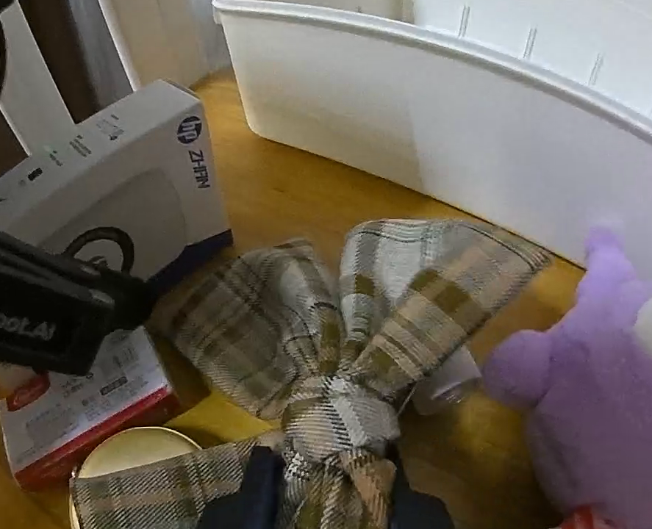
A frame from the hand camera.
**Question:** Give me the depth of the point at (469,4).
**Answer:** 13.3 inches

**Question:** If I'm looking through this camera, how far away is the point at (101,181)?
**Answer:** 5.3 inches

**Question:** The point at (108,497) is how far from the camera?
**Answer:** 4.2 inches

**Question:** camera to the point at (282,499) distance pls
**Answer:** 3.6 inches

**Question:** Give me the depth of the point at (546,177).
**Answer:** 6.7 inches

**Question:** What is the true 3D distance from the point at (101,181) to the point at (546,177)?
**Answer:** 6.6 inches

